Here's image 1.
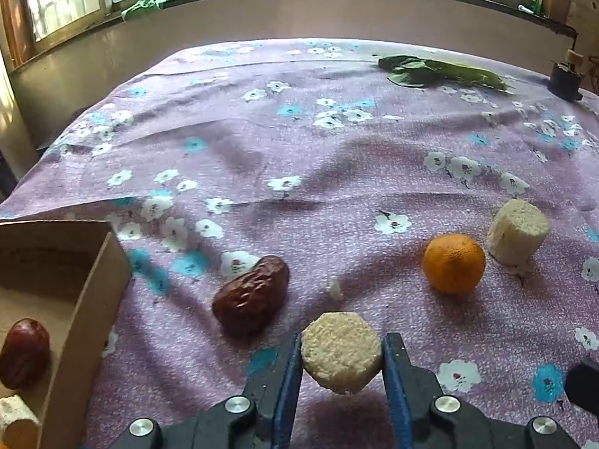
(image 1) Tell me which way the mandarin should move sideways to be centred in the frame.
Left
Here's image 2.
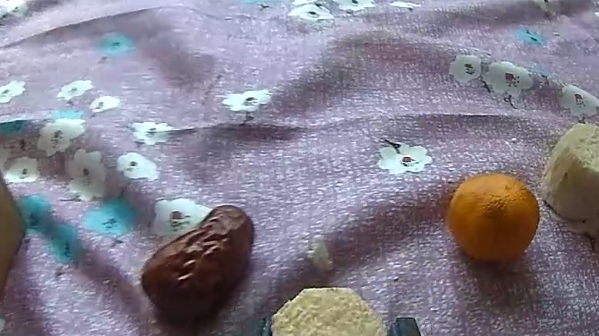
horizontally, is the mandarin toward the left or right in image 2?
Right
